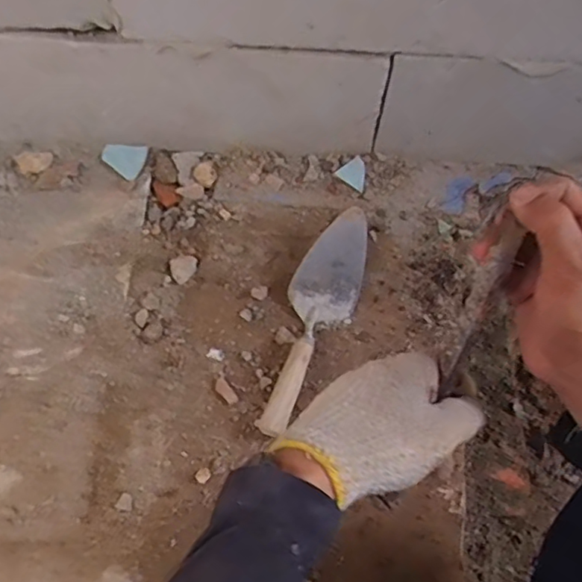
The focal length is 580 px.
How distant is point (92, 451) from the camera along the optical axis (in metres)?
0.685

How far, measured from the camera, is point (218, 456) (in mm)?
694

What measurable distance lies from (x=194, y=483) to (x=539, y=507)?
1.577 ft

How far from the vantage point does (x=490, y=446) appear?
0.811m

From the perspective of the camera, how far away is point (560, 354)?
0.361 metres

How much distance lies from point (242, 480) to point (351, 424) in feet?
0.233

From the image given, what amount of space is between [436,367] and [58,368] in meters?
0.528

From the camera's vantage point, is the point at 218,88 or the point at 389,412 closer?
the point at 389,412

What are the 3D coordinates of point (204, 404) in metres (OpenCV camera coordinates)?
(-0.109, 0.143, 0.723)

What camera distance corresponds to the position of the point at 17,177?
0.856 metres

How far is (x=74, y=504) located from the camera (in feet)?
2.181

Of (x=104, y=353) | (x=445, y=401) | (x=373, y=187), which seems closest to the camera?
(x=445, y=401)

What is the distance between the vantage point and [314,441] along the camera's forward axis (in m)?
0.327

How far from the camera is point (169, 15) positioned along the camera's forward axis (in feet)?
2.223

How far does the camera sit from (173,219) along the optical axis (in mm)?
843

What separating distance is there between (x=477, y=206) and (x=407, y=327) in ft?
0.789

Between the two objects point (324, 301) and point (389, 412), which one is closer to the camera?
point (389, 412)

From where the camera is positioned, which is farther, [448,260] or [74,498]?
[448,260]

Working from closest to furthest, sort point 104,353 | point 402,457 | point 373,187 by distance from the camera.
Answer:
point 402,457 → point 104,353 → point 373,187

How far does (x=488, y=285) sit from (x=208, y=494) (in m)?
0.452

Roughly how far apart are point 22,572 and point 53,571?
0.035 m

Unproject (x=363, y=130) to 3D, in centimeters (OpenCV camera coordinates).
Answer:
(10.3, -22.6, 82.2)

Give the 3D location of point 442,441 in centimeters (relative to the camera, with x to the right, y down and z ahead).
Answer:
(9.4, 9.3, 34.7)
